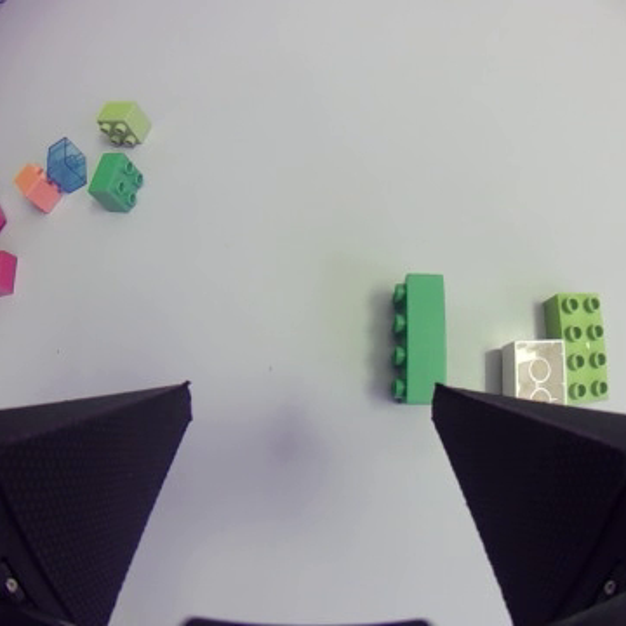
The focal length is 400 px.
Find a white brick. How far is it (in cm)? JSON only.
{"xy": [534, 371], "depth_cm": 18.0}
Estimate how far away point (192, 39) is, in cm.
30.4
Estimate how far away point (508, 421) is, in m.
0.08
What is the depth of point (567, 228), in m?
0.22
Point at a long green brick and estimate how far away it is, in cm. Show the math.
Location: (425, 334)
Opposite edges: (419, 273), (419, 404)
Apparent size = 404 − 273 = 131 px
Actual size ≈ 6.2 cm
Distance = focal length × actual size / apparent size = 400 × 6.2 / 131 = 18.9 cm
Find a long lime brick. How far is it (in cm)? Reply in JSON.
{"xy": [581, 343], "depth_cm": 18.2}
